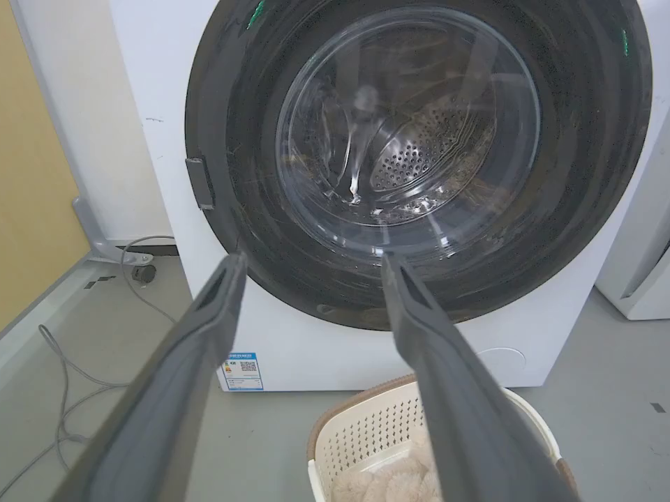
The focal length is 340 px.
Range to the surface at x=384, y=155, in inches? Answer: 17.6 in.
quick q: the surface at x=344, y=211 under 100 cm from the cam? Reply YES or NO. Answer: YES.
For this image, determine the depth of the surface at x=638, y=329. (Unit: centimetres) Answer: 79.7 cm.
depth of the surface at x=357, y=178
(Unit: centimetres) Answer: 46.3 cm.
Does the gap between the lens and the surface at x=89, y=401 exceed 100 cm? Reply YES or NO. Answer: NO.
